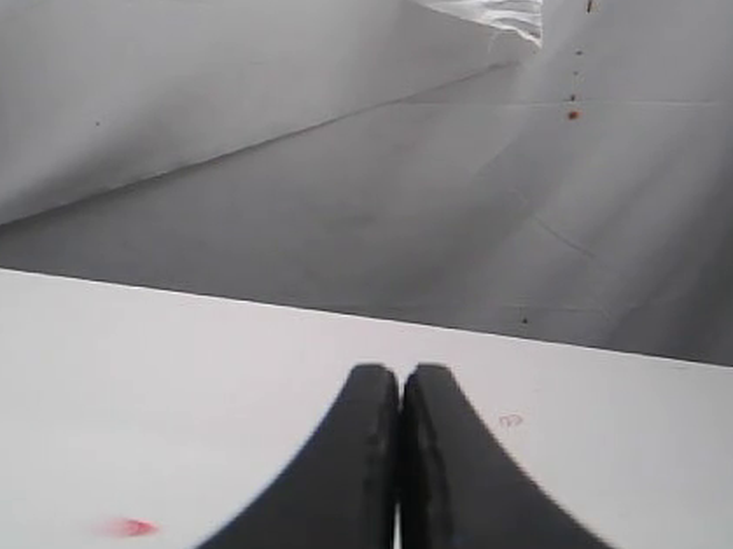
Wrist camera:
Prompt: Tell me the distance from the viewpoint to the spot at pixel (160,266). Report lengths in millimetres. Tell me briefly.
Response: The spot at pixel (160,266) appears at a camera distance of 1047 mm.

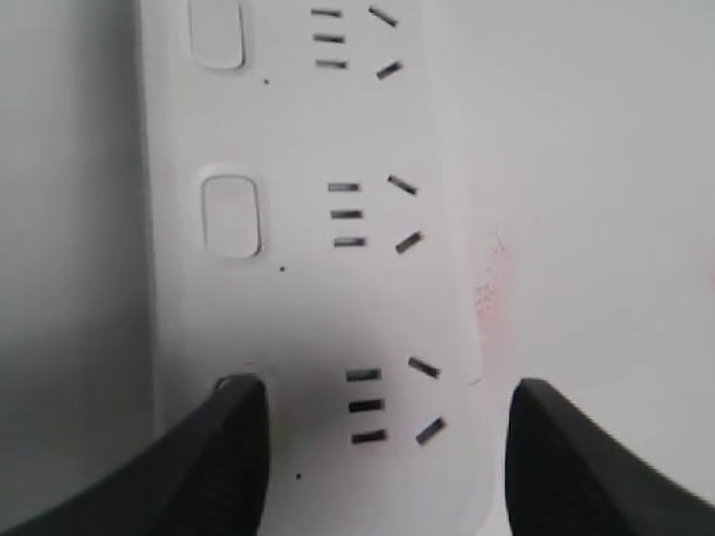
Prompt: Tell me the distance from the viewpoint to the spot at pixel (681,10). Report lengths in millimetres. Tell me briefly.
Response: The spot at pixel (681,10) appears at a camera distance of 251 mm.

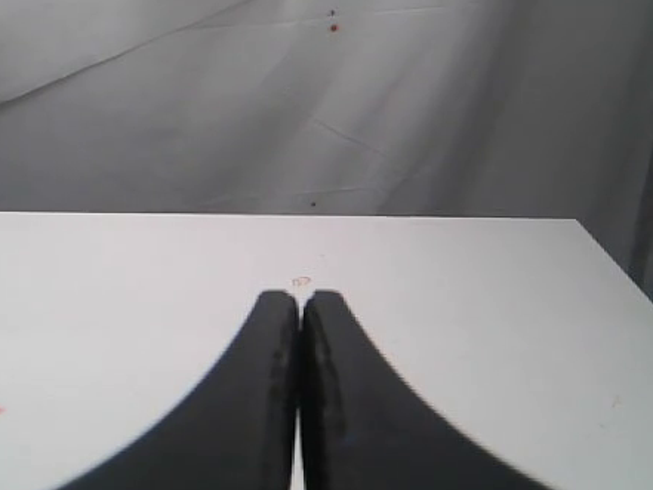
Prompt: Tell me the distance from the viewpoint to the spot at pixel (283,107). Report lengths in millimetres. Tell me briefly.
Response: The spot at pixel (283,107) appears at a camera distance of 956 mm.

